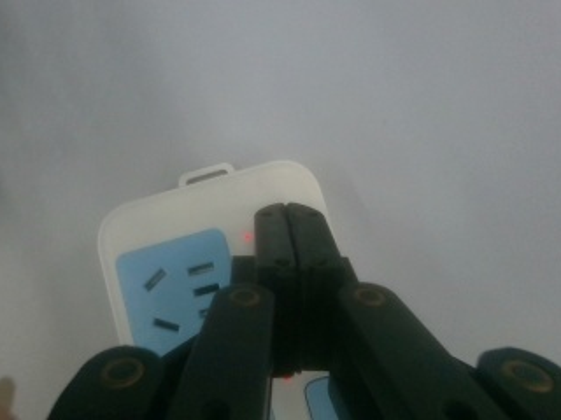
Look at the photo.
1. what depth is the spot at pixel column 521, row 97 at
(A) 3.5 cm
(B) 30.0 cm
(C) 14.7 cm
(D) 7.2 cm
C
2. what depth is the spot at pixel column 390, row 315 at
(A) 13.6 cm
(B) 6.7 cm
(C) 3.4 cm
B
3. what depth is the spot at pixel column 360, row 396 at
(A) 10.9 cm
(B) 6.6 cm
B
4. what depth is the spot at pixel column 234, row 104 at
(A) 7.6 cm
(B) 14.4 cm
B
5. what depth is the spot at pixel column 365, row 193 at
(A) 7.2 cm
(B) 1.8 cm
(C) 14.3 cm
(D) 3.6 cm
C
